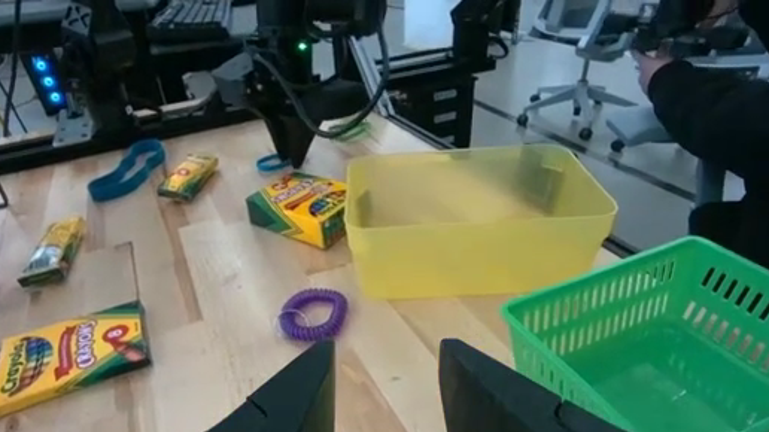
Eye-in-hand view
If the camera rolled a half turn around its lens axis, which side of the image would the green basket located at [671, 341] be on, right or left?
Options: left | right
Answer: left
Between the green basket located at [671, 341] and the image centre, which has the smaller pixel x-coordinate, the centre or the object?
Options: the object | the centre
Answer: the centre
